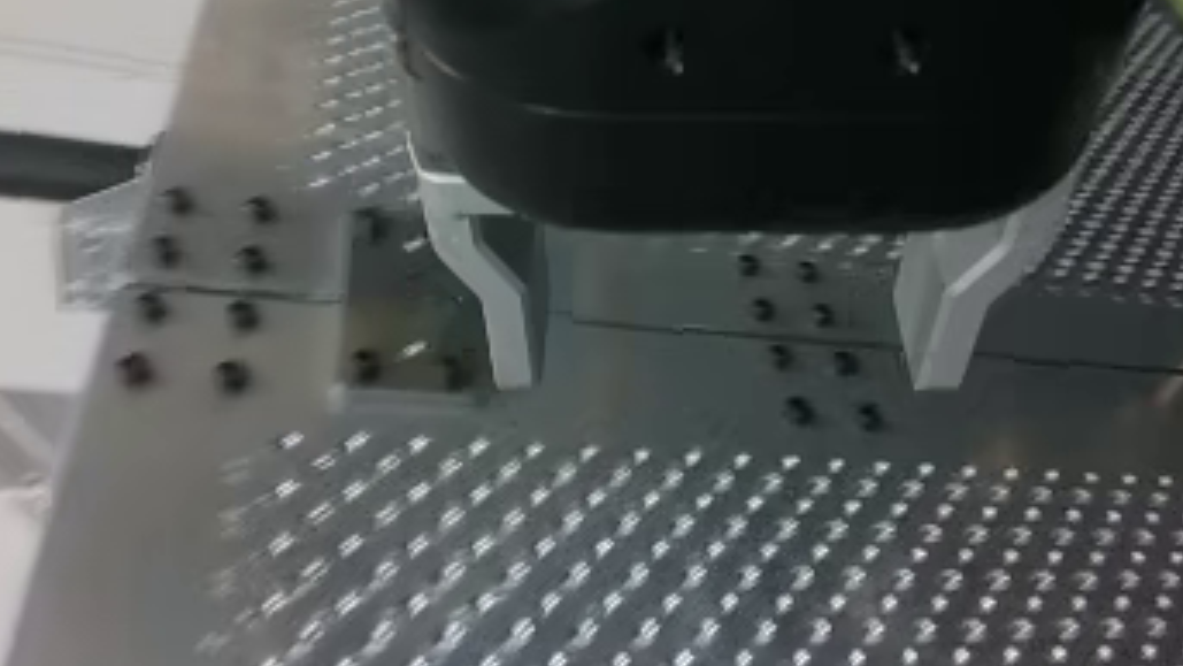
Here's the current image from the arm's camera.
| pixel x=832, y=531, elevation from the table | 0.0 centimeters |
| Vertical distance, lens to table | 27.9 centimeters |
